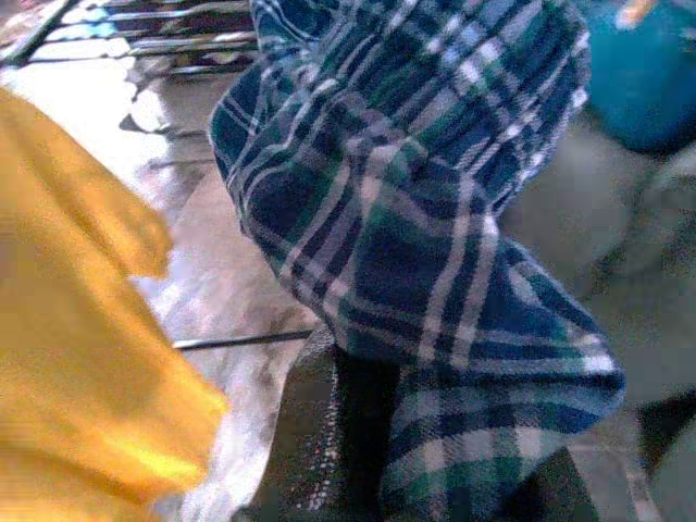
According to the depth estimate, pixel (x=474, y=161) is seven centimetres from the camera.
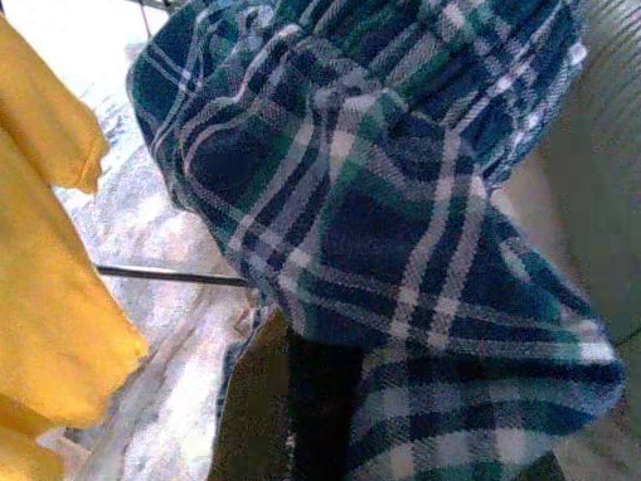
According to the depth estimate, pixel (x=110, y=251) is ninety-two centimetres from the camera.
